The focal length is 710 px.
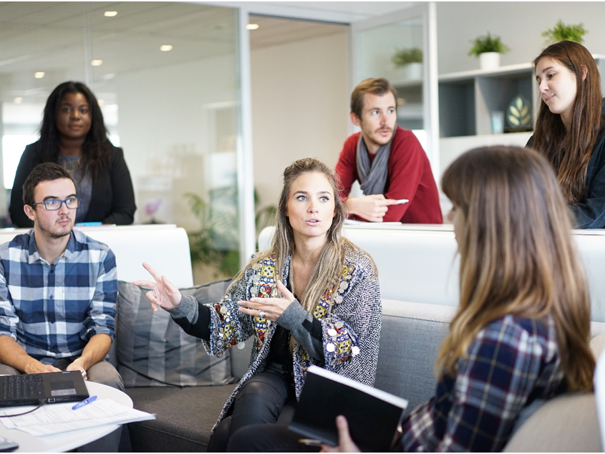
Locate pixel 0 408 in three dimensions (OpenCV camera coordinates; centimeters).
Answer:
(-74, 44, 173)

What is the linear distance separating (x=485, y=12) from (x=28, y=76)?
3545mm

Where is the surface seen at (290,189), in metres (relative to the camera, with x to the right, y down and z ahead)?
(-0.04, -0.12, 2.27)

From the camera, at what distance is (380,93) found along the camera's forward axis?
9.73ft

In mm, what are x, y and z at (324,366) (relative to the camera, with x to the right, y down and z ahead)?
(63, 396, 2011)

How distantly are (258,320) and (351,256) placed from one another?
0.35 metres

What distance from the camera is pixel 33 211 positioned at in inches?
100

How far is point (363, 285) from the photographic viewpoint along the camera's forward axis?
2.08 metres

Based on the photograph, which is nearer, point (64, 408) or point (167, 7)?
point (64, 408)

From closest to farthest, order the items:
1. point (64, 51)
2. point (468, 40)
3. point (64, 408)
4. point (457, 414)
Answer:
point (457, 414) < point (64, 408) < point (64, 51) < point (468, 40)

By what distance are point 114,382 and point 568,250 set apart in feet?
5.23

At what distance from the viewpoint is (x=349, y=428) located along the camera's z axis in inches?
58.4

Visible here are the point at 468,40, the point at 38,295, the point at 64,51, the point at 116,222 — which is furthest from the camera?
the point at 468,40

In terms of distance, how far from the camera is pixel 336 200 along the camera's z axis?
228cm

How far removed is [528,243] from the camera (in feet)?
4.23

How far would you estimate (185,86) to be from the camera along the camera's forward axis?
503 cm

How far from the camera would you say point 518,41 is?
5.53m

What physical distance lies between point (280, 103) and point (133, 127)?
9.22ft

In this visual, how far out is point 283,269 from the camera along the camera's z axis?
7.34ft

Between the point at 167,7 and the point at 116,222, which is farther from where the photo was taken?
the point at 167,7

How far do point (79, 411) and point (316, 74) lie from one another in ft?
18.6

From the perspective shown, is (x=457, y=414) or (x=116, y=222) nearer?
(x=457, y=414)

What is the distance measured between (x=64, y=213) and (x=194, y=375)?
2.64 feet
